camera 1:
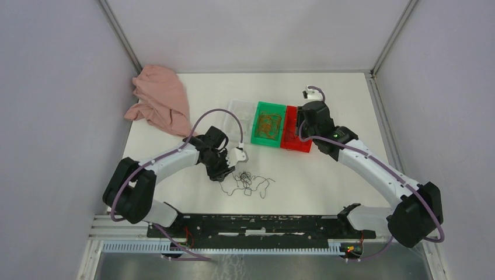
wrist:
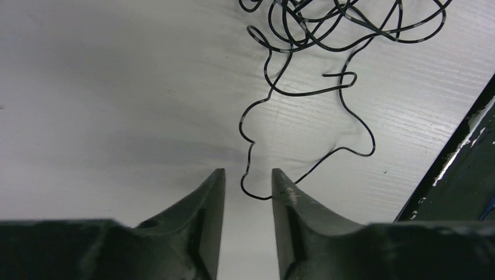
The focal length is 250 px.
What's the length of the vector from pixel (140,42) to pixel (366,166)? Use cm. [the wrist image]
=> Looks like 15.8 cm.
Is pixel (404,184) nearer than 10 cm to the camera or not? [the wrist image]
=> nope
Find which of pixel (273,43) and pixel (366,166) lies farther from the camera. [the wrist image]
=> I'd go with pixel (366,166).
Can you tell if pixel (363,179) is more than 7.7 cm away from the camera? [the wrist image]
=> yep
